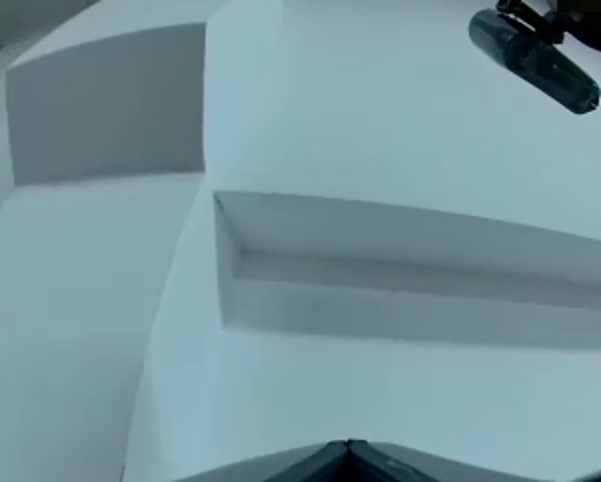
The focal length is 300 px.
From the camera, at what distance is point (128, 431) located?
0.239 meters

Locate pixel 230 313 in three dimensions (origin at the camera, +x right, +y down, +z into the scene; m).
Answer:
(-0.121, 0.120, 0.501)

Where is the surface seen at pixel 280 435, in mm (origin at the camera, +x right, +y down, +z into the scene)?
(-36, 283, 388)

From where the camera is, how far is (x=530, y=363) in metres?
0.420

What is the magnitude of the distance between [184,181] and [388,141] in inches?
11.24

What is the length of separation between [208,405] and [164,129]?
0.407m

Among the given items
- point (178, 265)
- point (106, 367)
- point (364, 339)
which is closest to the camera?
point (106, 367)

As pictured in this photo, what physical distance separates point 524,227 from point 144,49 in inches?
24.16

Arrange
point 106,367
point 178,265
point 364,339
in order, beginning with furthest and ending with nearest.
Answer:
point 364,339, point 178,265, point 106,367

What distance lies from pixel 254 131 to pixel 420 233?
0.294 m

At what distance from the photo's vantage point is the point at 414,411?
1.299 ft

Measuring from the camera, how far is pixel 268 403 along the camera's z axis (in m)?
0.416

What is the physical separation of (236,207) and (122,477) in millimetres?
375

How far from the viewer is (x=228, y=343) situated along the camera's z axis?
473 millimetres

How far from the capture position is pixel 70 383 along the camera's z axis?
10.52 inches

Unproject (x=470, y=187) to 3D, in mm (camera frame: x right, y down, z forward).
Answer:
(243, -86, 402)

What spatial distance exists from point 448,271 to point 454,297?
0.054 m

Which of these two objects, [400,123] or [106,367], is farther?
[400,123]

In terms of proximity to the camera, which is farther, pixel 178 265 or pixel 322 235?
pixel 322 235

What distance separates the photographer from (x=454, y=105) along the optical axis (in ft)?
1.247

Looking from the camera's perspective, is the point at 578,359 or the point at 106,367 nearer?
the point at 106,367

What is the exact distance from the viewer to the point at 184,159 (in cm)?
42.0

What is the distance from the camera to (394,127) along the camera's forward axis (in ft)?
1.332
